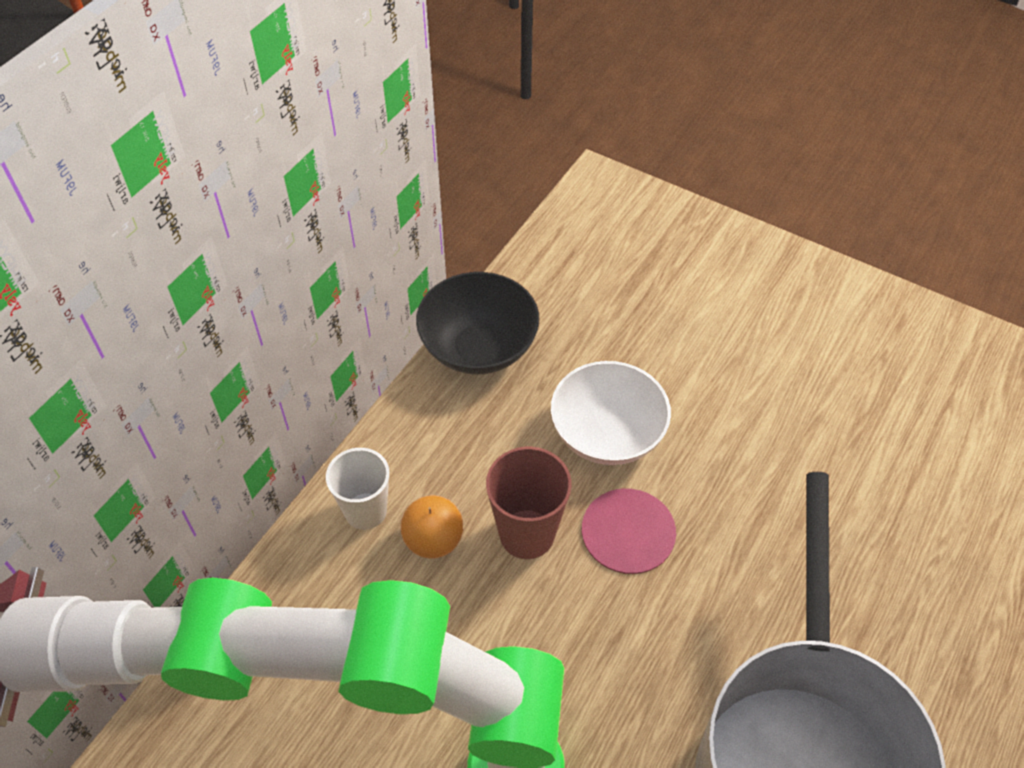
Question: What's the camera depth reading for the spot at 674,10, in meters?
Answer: 2.93 m

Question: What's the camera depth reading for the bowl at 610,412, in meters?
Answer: 1.25 m

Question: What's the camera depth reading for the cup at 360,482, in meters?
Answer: 1.17 m

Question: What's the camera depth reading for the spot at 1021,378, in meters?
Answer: 1.28 m

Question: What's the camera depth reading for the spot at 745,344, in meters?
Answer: 1.31 m

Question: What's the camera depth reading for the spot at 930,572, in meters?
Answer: 1.14 m

